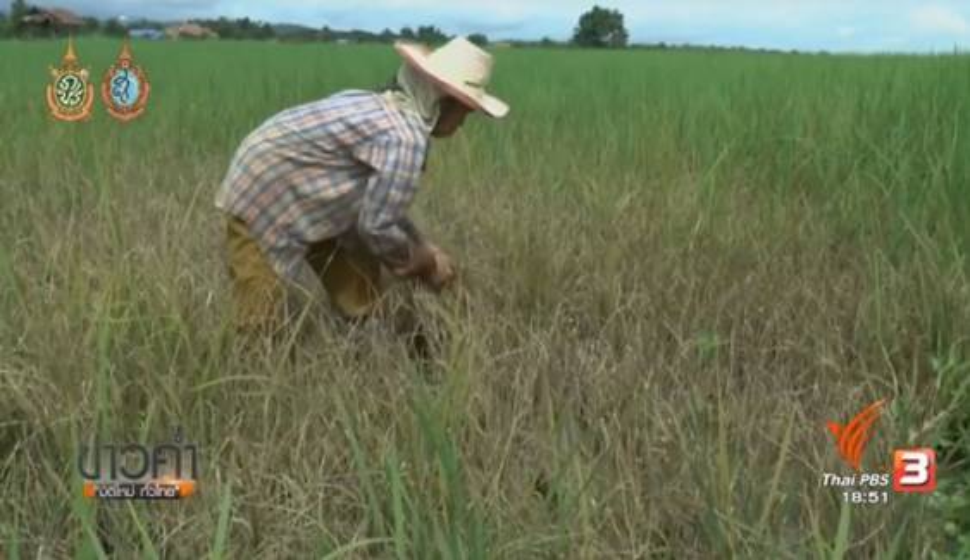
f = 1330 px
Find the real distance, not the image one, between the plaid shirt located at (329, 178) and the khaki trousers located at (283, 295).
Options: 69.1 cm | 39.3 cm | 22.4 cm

39.3 cm

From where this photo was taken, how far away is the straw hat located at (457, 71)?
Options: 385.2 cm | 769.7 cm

385.2 cm

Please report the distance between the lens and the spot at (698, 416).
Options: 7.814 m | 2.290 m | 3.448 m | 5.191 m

3.448 m

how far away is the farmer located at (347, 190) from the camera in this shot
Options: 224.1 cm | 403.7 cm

403.7 cm

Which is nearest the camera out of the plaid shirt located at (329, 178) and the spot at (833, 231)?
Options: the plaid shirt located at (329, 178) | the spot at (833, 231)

the plaid shirt located at (329, 178)

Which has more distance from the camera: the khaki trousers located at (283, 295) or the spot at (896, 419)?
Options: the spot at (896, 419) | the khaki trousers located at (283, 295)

the khaki trousers located at (283, 295)

